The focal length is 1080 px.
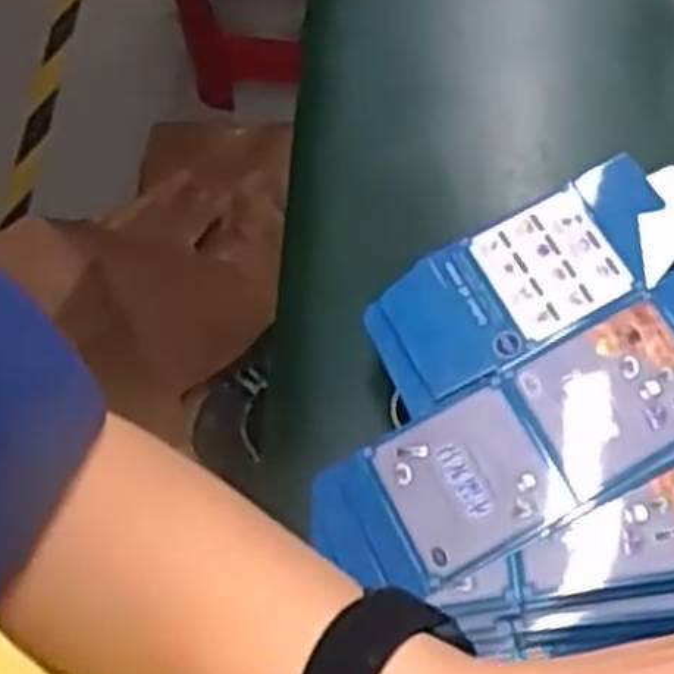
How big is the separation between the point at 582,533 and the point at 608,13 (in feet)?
1.229

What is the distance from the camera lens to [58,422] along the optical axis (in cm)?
37.2

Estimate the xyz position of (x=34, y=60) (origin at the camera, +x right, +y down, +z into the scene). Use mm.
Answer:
(-458, -427, 1713)

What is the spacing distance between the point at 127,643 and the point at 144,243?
3.173ft

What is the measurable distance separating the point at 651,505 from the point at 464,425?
0.099 metres

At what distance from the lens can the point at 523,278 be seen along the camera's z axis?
0.565m

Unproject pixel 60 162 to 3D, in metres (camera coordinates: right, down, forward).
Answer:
(-0.409, -0.267, 1.688)

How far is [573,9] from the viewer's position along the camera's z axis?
710mm

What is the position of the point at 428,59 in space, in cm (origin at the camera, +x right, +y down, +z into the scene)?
(6.0, -18.7, 71.2)

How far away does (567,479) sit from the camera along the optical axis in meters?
0.516

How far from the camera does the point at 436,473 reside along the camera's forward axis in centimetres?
53.2

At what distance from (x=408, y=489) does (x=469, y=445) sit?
0.036 m

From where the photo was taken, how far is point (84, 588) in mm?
346

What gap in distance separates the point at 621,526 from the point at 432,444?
0.100 m

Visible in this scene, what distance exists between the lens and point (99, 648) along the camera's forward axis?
347 millimetres

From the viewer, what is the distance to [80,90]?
168.3 centimetres

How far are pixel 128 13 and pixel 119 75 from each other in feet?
0.333

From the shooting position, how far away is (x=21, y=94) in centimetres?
168.6
